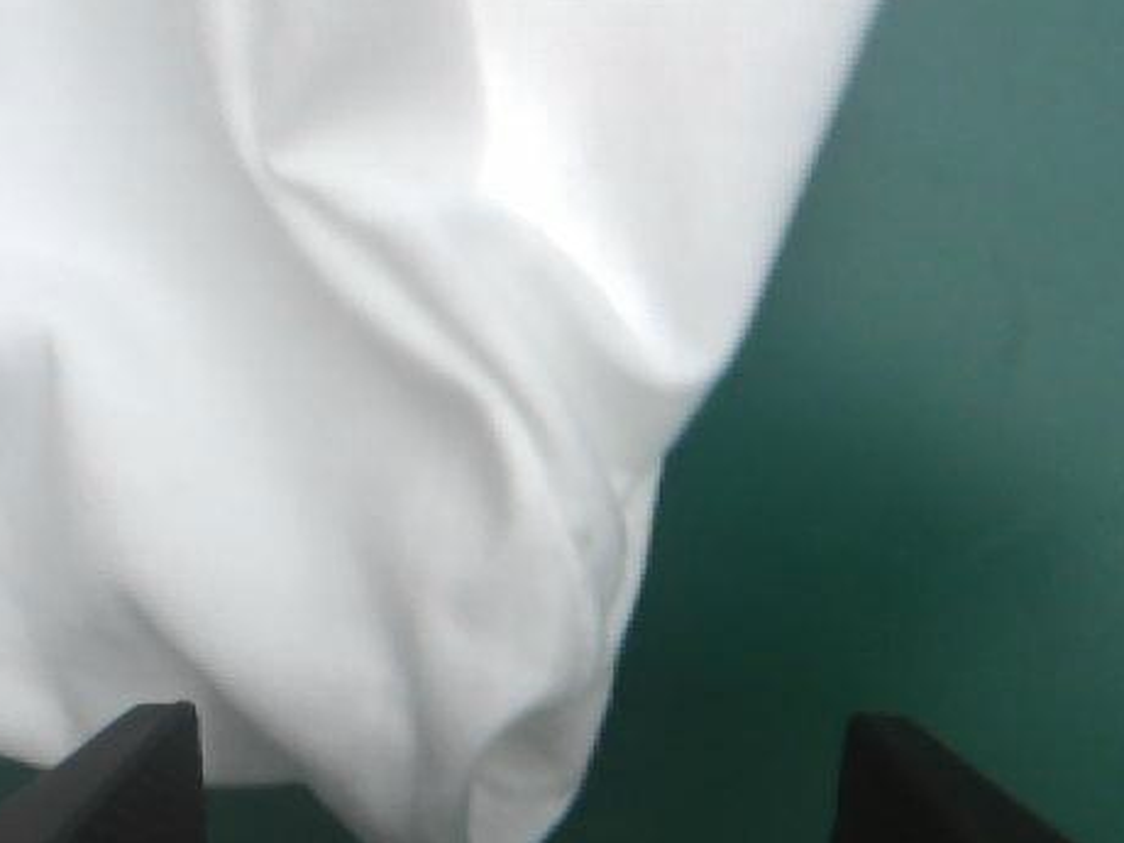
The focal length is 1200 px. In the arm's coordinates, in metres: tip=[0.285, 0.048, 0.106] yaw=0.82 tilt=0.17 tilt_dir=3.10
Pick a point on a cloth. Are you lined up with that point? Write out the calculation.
Cloth: pixel (233, 326)
Spot straight below the gripper: (531, 735)
Offset right in the picture ≈ -0.034 m
Offset up in the picture ≈ 0.045 m
Picture right, in the arm's axes = (cos(yaw), sin(yaw)) = (cos(0.82), sin(0.82)) = (0.682, 0.731)
Picture up, in the arm's axes = (-sin(yaw), cos(yaw)) = (-0.731, 0.682)
Move = offset right · picture right + offset up · picture up = -0.034 · (0.682, 0.731) + 0.045 · (-0.731, 0.682) = (-0.056, 0.006) m
Goal = tip + move = (0.285, 0.048) + (-0.056, 0.006) = (0.229, 0.054) m
Distance to move = √((-0.056)² + 0.006²) = 0.056 m
Lined up (within 0.02 m)? 0.056 ≥ 0.02, so no
